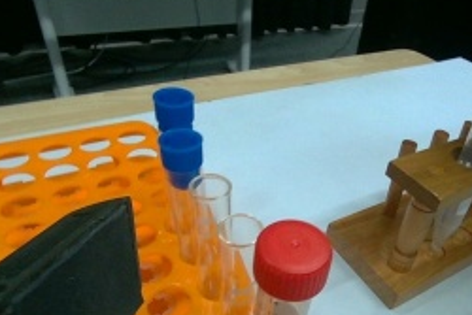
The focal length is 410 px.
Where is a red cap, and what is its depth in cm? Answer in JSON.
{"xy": [293, 257], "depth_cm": 10.3}
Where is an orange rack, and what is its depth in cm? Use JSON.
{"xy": [4, 187], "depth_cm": 22.0}
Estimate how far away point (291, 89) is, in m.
0.458
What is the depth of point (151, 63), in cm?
190.2
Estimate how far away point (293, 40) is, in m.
2.366
